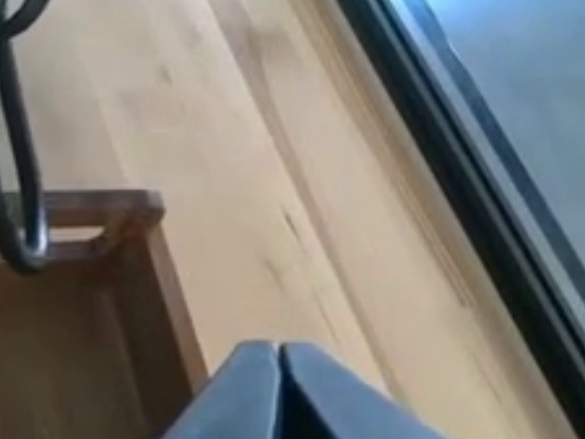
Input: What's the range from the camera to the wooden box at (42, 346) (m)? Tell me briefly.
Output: The depth is 0.29m.
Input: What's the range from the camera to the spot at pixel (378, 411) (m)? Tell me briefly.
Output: The depth is 0.08m.
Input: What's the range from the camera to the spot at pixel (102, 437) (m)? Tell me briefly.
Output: The depth is 0.29m.
